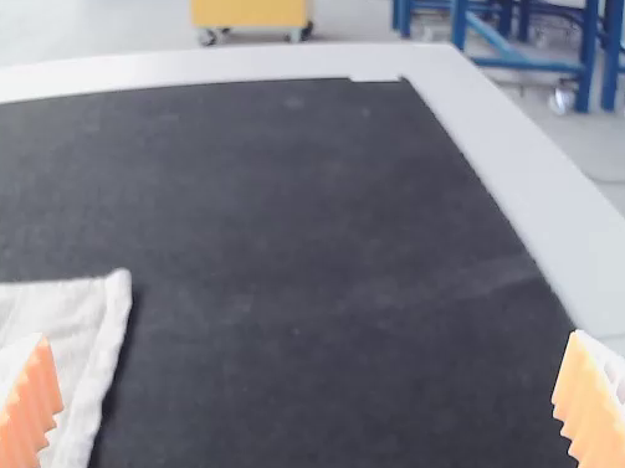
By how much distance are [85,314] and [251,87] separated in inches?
19.85

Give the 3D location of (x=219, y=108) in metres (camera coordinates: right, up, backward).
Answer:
(-0.110, 0.150, -0.800)

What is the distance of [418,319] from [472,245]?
112 mm

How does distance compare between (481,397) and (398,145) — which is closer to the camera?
(481,397)

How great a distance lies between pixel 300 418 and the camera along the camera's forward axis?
36.3 cm

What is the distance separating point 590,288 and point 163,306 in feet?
1.012

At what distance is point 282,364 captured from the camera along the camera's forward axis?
40.5 centimetres

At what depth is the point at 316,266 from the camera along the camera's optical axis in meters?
0.498

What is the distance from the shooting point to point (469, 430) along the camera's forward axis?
1.157 ft

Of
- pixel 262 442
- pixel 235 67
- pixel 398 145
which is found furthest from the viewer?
pixel 235 67

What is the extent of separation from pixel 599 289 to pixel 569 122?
7.716 ft

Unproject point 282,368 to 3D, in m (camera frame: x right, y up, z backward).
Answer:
(-0.018, -0.079, -0.401)

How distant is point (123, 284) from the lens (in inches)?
18.42

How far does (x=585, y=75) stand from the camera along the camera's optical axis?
8.720 feet

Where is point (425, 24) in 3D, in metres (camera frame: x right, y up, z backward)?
(0.636, 1.180, -3.638)

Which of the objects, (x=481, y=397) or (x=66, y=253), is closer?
(x=481, y=397)

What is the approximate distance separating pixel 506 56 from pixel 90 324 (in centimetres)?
278.8

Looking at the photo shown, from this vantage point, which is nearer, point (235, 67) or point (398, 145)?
point (398, 145)

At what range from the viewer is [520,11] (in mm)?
3387

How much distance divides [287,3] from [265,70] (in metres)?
2.540

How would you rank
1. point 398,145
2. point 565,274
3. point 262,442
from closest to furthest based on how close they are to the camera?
point 262,442 → point 565,274 → point 398,145

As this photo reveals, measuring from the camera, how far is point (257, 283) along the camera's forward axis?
47.8 centimetres

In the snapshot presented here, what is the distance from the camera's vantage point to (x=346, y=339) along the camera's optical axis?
425 mm
